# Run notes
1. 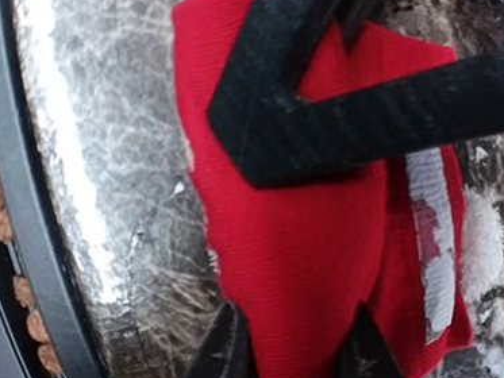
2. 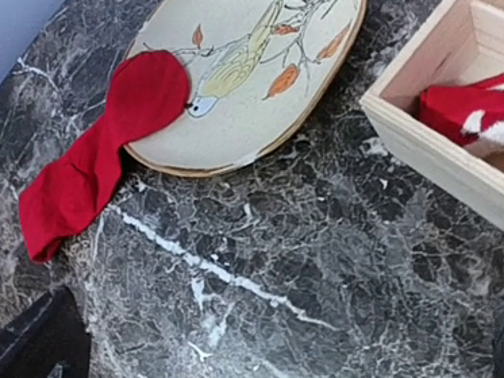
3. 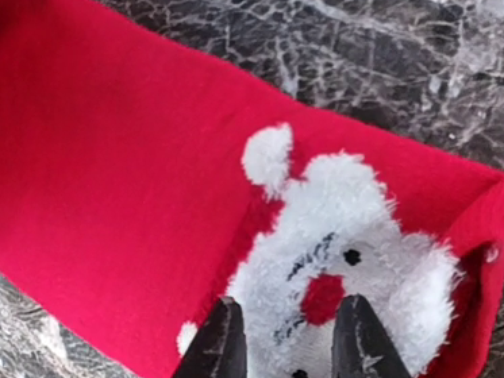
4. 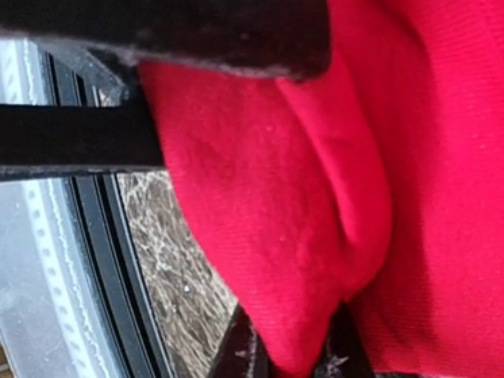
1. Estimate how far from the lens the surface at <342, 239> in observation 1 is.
7.3 centimeters
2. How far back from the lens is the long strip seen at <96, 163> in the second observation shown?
35.3 centimeters
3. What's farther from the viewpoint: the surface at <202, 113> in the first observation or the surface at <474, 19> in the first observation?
the surface at <474, 19> in the first observation
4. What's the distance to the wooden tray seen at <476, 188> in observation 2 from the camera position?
17.1 centimeters
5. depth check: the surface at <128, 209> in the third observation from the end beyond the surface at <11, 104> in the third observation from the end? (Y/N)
N
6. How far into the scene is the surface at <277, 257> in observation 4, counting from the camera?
6.4 centimeters
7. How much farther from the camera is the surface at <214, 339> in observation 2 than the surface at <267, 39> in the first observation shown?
18.8 centimeters
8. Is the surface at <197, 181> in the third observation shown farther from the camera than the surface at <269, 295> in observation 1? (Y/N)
Y
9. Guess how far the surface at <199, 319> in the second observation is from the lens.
26.0 centimeters
